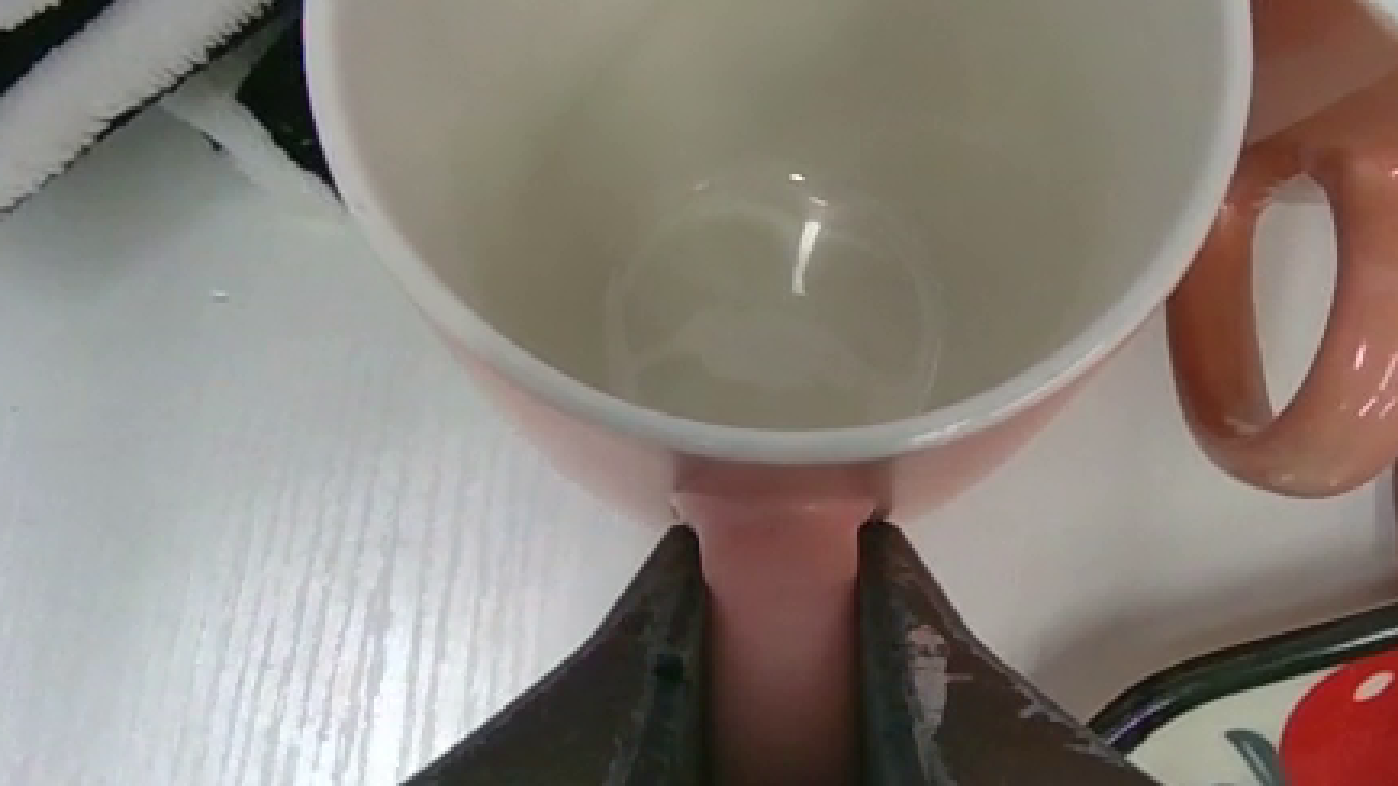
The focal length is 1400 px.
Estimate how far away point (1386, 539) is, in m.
0.232
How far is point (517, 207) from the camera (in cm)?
16.0
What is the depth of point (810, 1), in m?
0.170
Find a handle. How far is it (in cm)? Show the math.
Location: (1319, 446)
Endpoints: (1264, 488), (1361, 147)
Apparent size = √((1361 − 1264)² + (488 − 147)²) = 355 px
Real size ≈ 4.1 cm
Distance from the camera = focal length × real size ÷ apparent size = 1400 × 4.1 ÷ 355 = 16.2 cm
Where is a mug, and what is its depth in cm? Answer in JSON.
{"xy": [777, 8], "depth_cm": 17.1}
